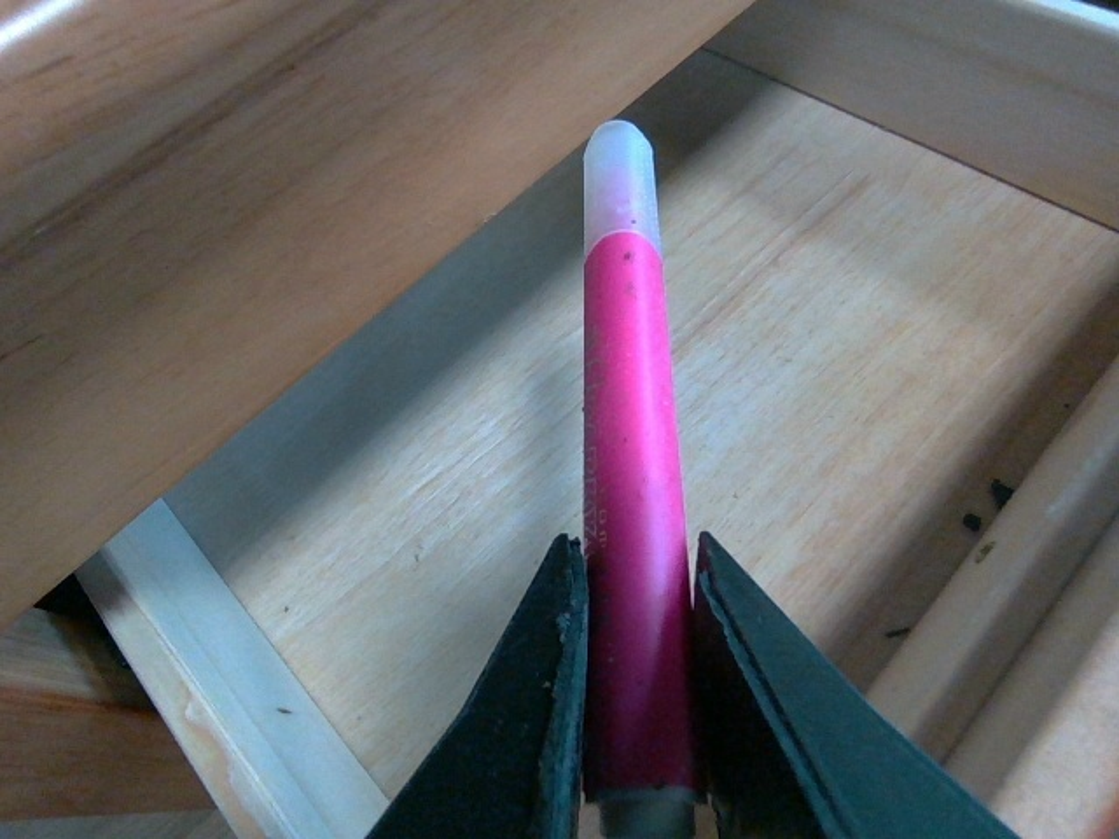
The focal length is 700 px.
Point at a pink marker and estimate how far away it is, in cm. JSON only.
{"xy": [639, 764], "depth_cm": 7.9}
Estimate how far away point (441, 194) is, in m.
0.16
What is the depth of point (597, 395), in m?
0.11
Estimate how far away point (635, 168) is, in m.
0.14
